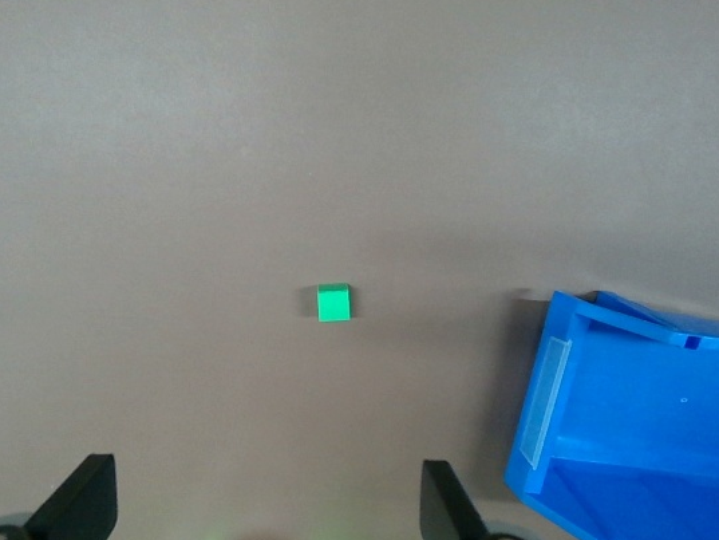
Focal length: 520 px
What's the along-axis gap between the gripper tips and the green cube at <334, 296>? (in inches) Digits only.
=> 16.5
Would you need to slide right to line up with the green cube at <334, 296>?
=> Yes
